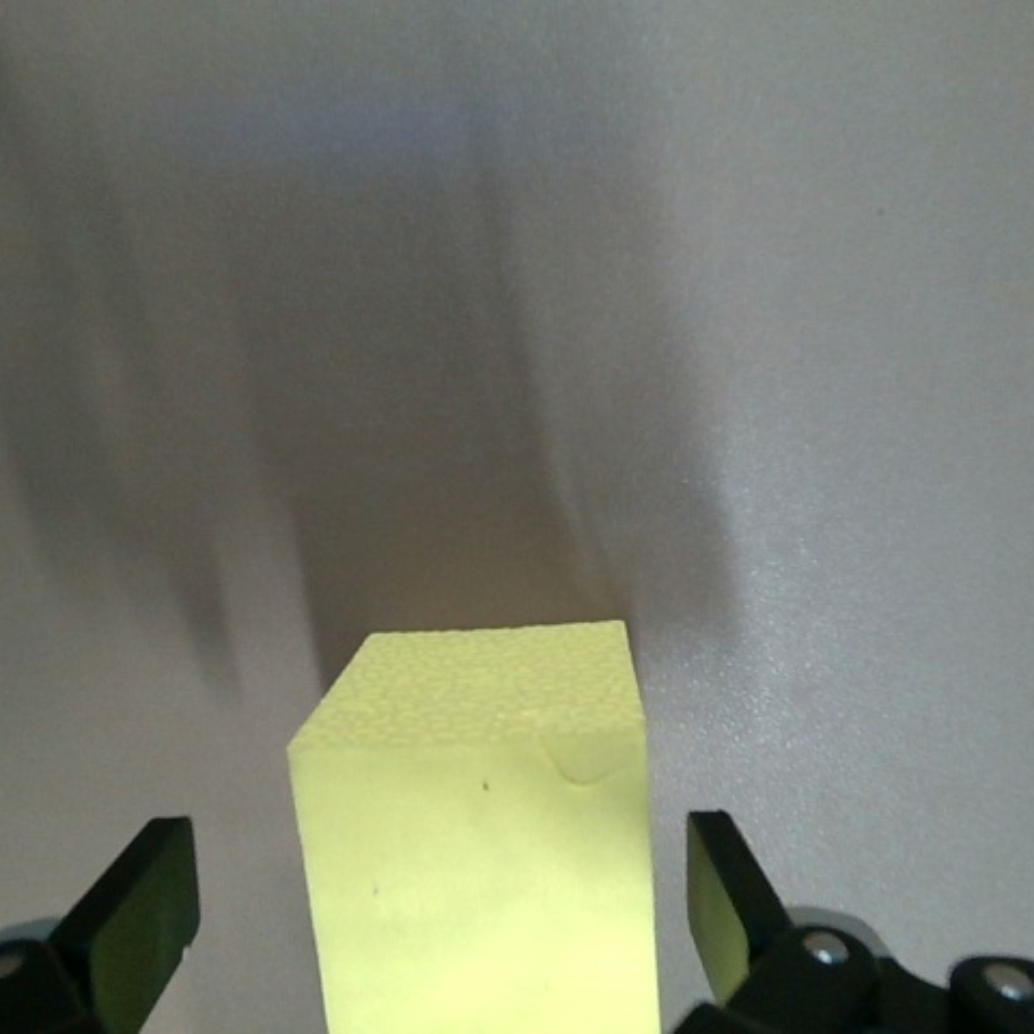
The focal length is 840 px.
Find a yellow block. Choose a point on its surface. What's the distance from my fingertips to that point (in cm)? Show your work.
Where the fingertips would meet: at (443, 824), depth ≈ 16.4 cm
Yellow block: at (472, 763), depth ≈ 13.5 cm
Ahead = object depth - fingertip depth = 13.5 - 16.4 = -2.9 cm
Right of the fingertips ≈ 0.7 cm
Down from the fingertips ≈ -2.0 cm
Straight-line distance = √(ahead² + right² + down²) = √((-2.9)² + 0.7² + (-2.0)²) = 3.6 cm
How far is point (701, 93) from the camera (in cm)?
16.8
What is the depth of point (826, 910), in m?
0.199
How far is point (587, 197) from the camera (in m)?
0.174
